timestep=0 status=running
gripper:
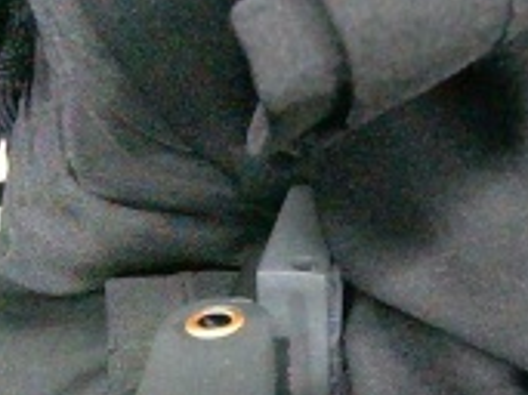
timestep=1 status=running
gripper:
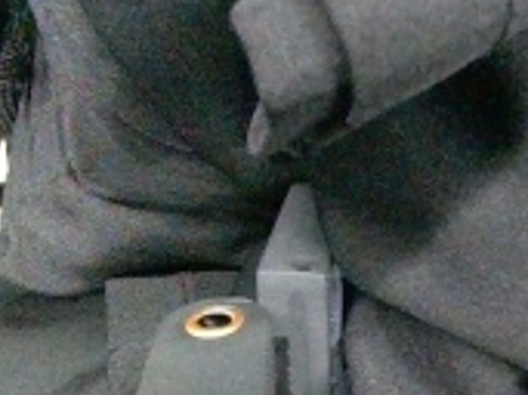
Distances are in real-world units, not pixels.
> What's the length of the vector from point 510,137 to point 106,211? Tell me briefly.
Around 6.0 cm, point to point.
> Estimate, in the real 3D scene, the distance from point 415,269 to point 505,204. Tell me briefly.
Approximately 1.4 cm.
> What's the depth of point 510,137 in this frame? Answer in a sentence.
That's 7.4 cm.
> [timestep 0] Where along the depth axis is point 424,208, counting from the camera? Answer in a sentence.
I'd estimate 8.1 cm.
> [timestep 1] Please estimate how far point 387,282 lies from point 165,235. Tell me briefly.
Approximately 3.6 cm.
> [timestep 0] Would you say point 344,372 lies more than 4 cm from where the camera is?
Yes
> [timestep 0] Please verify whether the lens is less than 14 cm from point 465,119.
Yes
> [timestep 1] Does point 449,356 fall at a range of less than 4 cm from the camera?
No
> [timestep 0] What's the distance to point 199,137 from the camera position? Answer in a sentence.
I'd say 9.3 cm.
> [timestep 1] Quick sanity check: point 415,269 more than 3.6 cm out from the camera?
Yes
